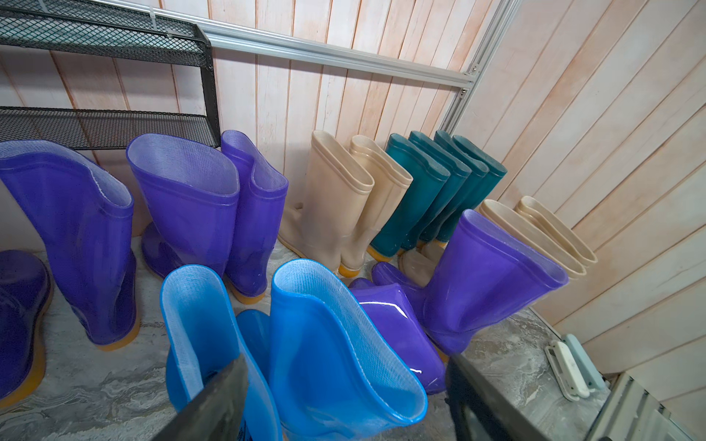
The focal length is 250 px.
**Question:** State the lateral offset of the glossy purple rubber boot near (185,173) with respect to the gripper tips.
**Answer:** About 19.5 cm to the left, I think.

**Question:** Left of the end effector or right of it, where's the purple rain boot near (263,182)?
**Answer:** My answer: left.

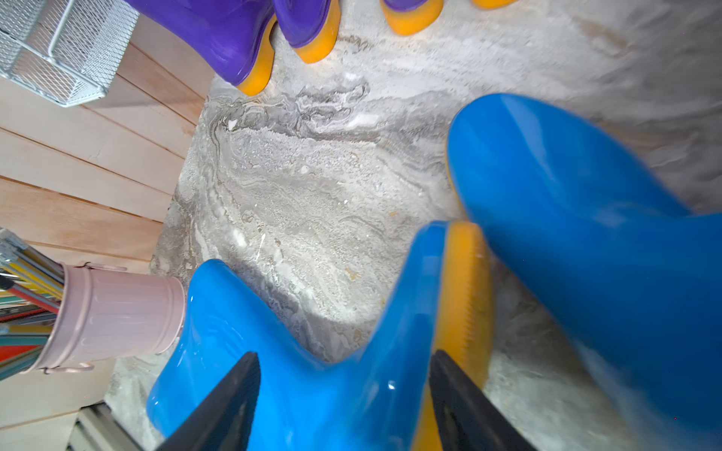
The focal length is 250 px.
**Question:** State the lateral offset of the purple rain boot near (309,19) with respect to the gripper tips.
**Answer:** About 4.5 cm to the left, I think.

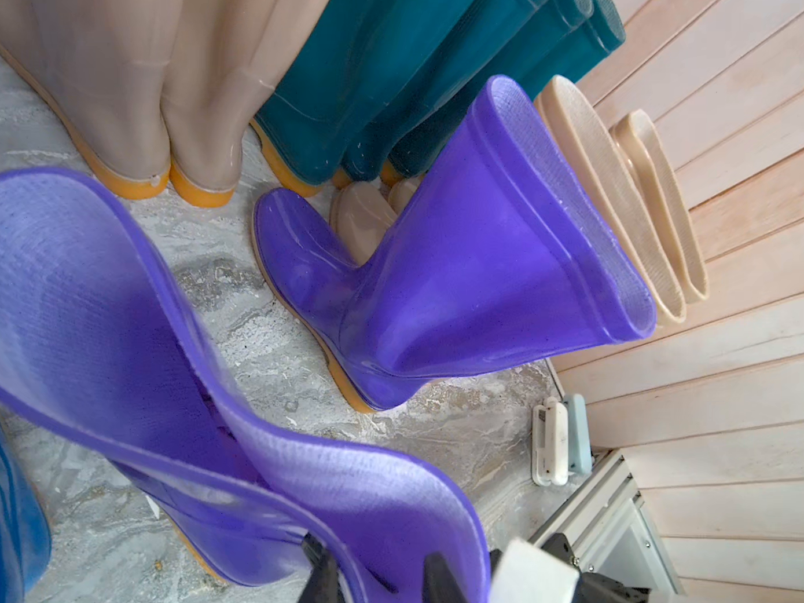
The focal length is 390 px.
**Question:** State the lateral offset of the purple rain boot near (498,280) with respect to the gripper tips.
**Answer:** About 7.1 cm to the right, I think.

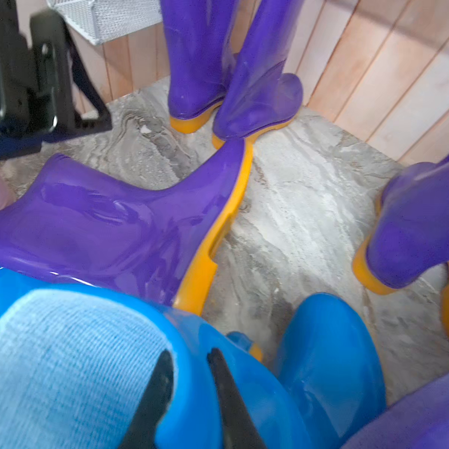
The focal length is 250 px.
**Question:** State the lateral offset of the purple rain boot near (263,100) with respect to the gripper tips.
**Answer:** About 10.6 cm to the right, I think.

